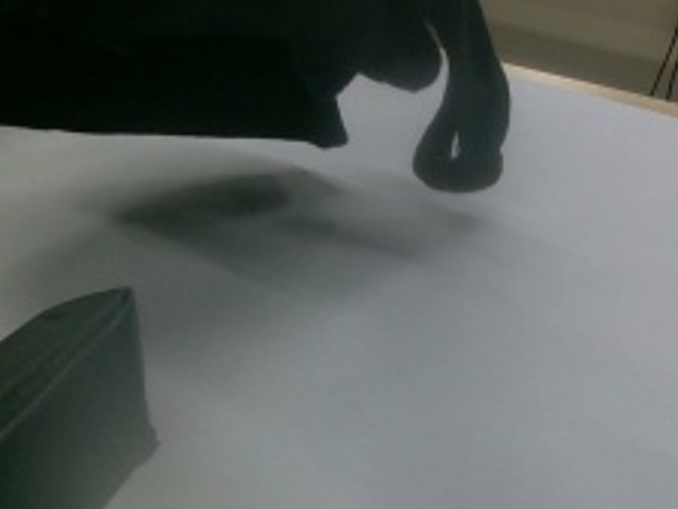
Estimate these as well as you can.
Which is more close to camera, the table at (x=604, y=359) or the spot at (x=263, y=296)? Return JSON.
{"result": "table at (x=604, y=359)"}
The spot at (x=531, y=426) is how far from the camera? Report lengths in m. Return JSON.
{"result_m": 0.191}
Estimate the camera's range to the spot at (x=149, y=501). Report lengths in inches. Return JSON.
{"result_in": 6.8}
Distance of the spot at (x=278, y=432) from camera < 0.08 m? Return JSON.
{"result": false}
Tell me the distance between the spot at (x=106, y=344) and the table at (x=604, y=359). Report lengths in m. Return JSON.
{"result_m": 0.179}
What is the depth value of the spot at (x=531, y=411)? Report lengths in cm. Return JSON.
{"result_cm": 19.7}
